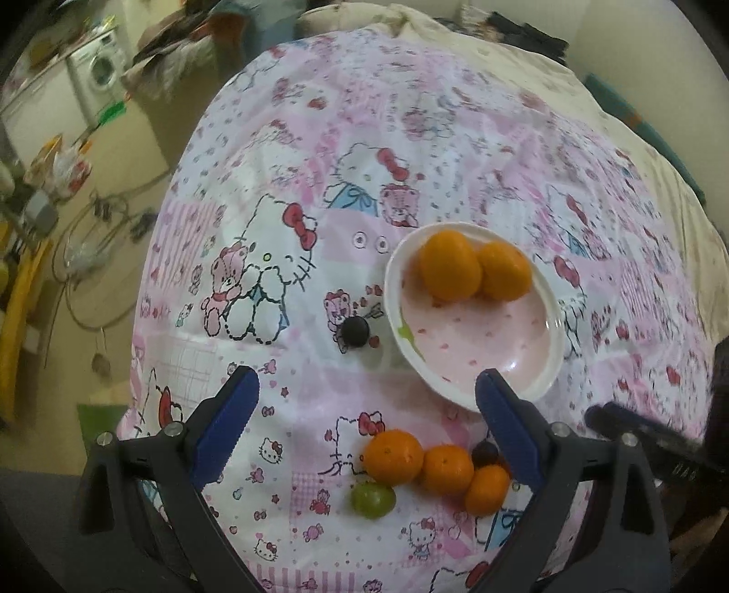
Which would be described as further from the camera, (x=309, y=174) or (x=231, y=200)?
(x=309, y=174)

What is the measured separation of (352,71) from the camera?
0.397 meters

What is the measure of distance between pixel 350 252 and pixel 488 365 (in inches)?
6.55

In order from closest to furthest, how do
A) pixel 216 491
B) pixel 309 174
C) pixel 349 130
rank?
pixel 216 491 < pixel 309 174 < pixel 349 130

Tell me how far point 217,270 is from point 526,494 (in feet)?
1.127

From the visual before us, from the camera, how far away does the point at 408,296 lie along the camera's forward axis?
0.822ft

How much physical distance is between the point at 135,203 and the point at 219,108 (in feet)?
3.162

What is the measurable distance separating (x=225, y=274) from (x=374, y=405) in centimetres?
16.3

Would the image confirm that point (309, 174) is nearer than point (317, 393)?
No

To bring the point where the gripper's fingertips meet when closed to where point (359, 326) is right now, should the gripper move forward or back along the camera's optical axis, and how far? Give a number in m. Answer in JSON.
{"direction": "forward", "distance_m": 0.088}

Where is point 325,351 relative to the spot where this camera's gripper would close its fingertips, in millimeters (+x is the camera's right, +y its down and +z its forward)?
(-32, 11, 84)

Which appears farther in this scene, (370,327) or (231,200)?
(231,200)

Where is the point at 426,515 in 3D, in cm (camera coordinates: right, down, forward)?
(4.7, 17.2, 16.4)

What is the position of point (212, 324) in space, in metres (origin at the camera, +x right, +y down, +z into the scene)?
(-0.123, 0.025, 0.200)

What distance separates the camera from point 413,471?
0.537ft

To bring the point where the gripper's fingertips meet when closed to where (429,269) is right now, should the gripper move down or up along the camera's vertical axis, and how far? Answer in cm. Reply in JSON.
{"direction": "up", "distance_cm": 5.5}

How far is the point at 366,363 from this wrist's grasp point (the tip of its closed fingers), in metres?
0.094

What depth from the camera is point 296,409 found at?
0.606 ft

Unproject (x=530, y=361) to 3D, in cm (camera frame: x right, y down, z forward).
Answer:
(16.2, 6.8, 23.8)

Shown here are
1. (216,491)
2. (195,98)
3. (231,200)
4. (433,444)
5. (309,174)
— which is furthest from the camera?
(195,98)

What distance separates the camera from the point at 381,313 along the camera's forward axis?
24.0 cm

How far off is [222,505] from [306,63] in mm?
558

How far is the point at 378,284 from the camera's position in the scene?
0.250 m

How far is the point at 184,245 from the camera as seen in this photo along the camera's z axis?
25.4 cm

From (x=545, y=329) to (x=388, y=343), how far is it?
0.172m

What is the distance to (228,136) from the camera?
0.294m

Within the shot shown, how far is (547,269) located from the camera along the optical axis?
0.294 metres
